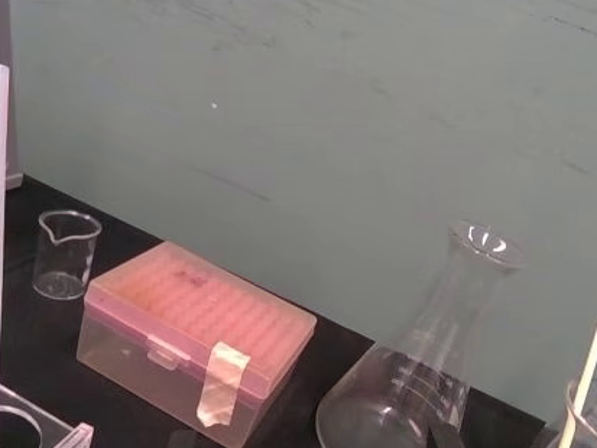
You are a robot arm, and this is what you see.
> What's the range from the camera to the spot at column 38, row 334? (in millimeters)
337 mm
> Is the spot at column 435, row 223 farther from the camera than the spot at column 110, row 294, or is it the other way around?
The spot at column 435, row 223
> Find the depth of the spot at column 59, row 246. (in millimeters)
353 mm
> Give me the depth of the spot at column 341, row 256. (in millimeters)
733 mm
